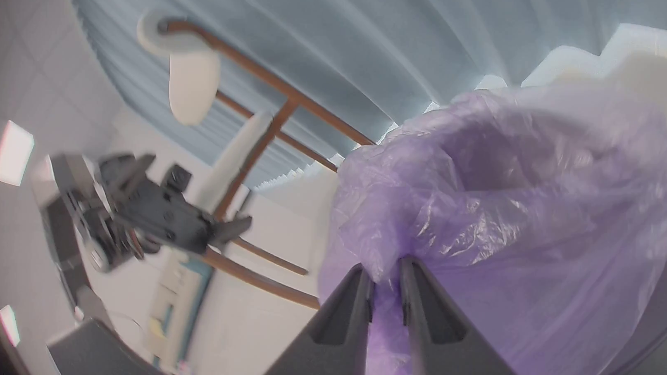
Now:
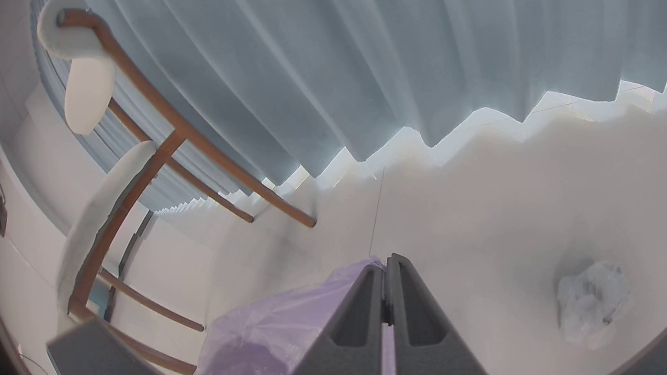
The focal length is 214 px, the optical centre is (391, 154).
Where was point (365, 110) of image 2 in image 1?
[449, 62]
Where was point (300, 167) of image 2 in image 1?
[393, 125]
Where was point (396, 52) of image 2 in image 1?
[471, 3]
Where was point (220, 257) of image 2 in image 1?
[324, 213]
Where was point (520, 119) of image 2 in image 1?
[597, 53]
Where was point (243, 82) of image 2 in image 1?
[336, 54]
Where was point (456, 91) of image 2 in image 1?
[532, 32]
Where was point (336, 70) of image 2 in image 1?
[418, 29]
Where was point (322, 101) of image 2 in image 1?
[410, 59]
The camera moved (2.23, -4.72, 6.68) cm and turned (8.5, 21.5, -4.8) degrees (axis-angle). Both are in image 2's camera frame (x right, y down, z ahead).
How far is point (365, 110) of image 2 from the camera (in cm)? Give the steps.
In image 1: (449, 62)
Lens distortion: small
Without the rotation = (449, 62) rotated by (-8.5, -21.5, 4.8) degrees = (372, 102)
Shift in y = 102 - 110 = -8 px, too small to triangulate
Depth: about 51.5 cm
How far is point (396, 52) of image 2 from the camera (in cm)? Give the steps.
In image 1: (471, 3)
Lens distortion: too large to triangulate
Depth: about 35.0 cm
